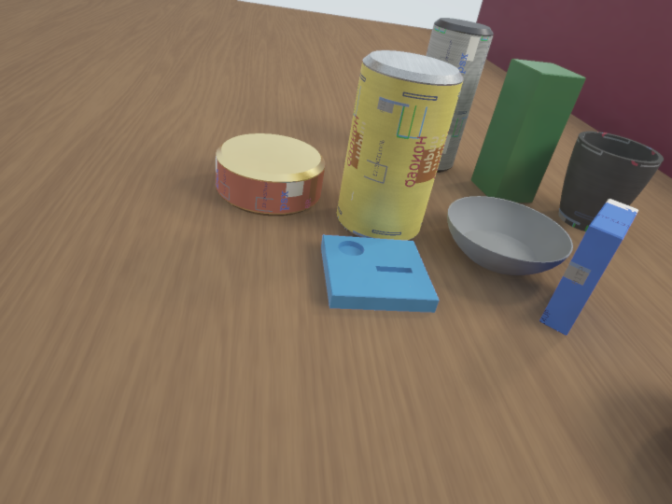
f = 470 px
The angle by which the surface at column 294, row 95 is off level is 0 degrees.
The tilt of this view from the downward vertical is 56 degrees.
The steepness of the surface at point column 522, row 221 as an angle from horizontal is 56 degrees.
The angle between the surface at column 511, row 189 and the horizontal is 90 degrees.
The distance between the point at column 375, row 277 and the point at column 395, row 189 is 0.064 meters.
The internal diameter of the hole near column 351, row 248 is 0.018 meters.
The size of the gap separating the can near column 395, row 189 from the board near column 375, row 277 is 0.004 meters.
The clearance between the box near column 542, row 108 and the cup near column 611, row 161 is 0.013 meters.
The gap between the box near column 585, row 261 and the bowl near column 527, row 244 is 0.006 meters.
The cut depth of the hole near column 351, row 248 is 0.004 meters.
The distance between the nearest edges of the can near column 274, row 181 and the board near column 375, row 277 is 0.042 meters.
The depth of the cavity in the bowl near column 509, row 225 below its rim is 0.022 meters.
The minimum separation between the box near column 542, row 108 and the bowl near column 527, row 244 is 0.045 meters.
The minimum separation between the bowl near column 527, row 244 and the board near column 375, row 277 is 0.029 meters.
